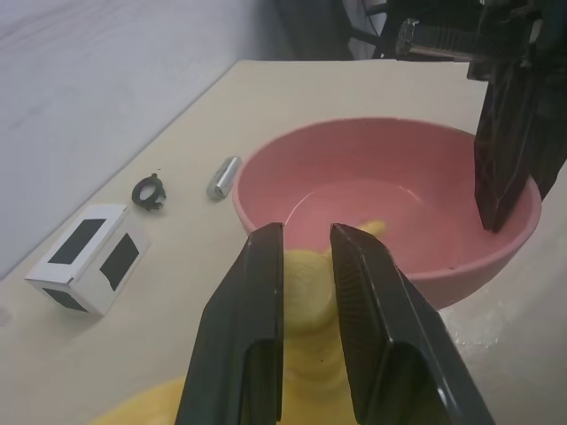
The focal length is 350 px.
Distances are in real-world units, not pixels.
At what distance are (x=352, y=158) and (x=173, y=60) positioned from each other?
0.585 meters

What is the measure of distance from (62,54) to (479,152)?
1.919 feet

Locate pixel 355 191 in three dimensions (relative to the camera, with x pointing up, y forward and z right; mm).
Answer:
(15, 235, 49)

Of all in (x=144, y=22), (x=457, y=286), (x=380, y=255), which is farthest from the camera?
(x=144, y=22)

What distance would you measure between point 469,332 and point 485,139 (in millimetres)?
170

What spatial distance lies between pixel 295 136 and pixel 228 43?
2.239 feet

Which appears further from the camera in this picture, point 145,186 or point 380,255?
point 145,186

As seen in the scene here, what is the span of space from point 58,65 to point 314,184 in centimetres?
49.1

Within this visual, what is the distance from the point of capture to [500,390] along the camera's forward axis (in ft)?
0.772

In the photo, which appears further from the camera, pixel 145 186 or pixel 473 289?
pixel 145 186

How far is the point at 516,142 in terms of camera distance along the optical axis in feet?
0.490

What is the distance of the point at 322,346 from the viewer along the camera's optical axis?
94mm

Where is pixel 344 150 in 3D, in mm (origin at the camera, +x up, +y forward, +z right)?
(43, 237, 41)

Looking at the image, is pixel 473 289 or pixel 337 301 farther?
pixel 473 289

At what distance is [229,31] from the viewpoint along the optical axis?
79.9 cm

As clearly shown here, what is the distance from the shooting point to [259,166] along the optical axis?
215mm

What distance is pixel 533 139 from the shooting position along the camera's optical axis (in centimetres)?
14.7

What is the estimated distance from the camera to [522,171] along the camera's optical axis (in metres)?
0.152

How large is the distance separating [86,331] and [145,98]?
45.1cm

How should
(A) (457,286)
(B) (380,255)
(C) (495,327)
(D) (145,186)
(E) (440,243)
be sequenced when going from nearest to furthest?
(B) (380,255) < (A) (457,286) < (E) (440,243) < (C) (495,327) < (D) (145,186)

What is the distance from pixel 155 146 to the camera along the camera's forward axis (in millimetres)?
613

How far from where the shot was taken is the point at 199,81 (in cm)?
75.6

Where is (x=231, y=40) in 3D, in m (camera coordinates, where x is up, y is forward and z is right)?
(0.406, 0.808, -0.119)
